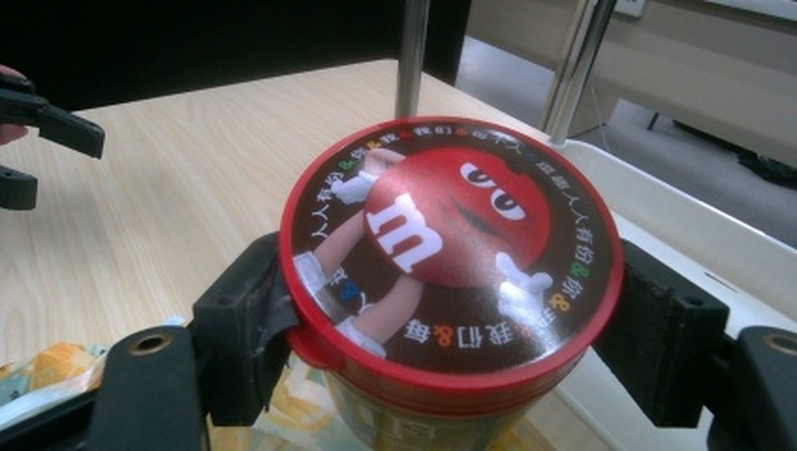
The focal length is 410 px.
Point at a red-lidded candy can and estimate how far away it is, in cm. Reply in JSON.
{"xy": [452, 247], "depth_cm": 7.6}
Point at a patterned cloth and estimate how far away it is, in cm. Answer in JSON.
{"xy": [59, 369], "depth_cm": 19.9}
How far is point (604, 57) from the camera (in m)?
1.368
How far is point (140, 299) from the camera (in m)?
0.276
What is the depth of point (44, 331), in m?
0.252
